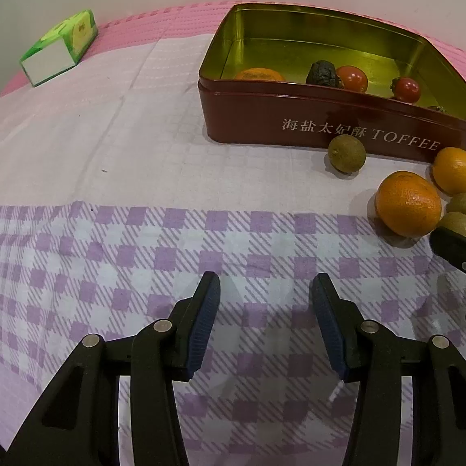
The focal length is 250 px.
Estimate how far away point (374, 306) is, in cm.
12.1
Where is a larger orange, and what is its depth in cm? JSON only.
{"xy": [408, 204], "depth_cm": 11.6}
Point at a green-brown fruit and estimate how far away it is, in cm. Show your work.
Location: (348, 155)
Endpoints: (340, 134), (353, 172)
Span in the image = √((353 − 340)² + (172 − 134)²) = 40 px
Actual span ≈ 2.5 cm
Distance = focal length × actual span / span in the image = 250 × 2.5 / 40 = 15.6 cm
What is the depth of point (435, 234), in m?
0.123
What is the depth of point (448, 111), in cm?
19.5
